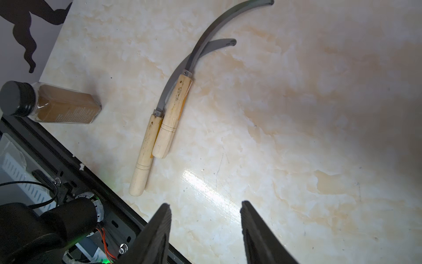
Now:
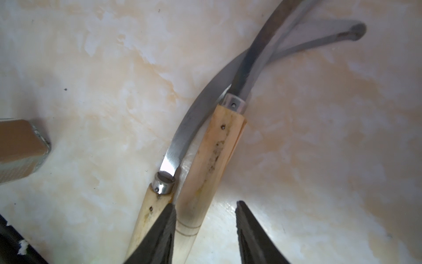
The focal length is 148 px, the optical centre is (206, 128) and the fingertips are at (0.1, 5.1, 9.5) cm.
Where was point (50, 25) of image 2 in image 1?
[105, 48]
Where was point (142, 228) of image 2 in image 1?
[148, 132]
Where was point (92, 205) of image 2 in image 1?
[122, 135]
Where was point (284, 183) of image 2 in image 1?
[212, 109]
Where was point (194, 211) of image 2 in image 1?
[170, 119]
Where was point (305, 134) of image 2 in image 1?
[218, 86]
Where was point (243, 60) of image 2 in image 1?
[190, 56]
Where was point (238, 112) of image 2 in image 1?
[187, 76]
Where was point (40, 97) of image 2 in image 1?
[97, 83]
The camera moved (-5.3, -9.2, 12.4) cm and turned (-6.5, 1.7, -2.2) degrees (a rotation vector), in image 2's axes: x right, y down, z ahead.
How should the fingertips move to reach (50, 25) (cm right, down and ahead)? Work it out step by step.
Same point in image 1: (105, 48)
Lens distortion: small
With the camera's turn undone = (105, 48) rotated by (6.5, -1.7, 2.2) degrees = (94, 18)
Parallax in x = 94 − 50 = 44 px
Pixels from centre = 94 − 206 = -112 px
Depth = (focal length × move right − pixels from centre × move ahead) ÷ parallax = (148 × (-5.3) − (-112) × 12.4) ÷ 44 = (-784.4 − (-1388.8)) ÷ 44 = 604.4 ÷ 44 = 13.7 cm
Right of the camera ≈ -14.5 cm
Down from the camera ≈ -8.8 cm
From the fingertips = (right, down, depth) − fingertips = (-14.5, -8.8, 13.7) − (0.1, 5.1, 9.5) = (-14.6, -13.9, 4.2) cm
Is that point where the fingertips would close? no
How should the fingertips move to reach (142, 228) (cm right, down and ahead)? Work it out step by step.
Same point in image 1: (148, 132)
Lens distortion: small
With the camera's turn undone = (148, 132) rotated by (6.5, -1.7, 2.2) degrees = (143, 113)
Parallax in y = 113 − 228 = -115 px
Pixels from centre = 113 − 128 = -15 px
Depth = (focal length × move down − pixels from centre × move ahead) ÷ parallax = (148 × (-9.2) − (-15) × 12.4) ÷ (-115) = (-1361.6 − (-186)) ÷ (-115) = -1175.6 ÷ (-115) = 10.2 cm
Right of the camera ≈ -4.4 cm
Down from the camera ≈ 6.4 cm
From the fingertips = (right, down, depth) − fingertips = (-4.4, 6.4, 10.2) − (0.1, 5.1, 9.5) = (-4.5, 1.3, 0.7) cm
Is that point where the fingertips would close? maybe
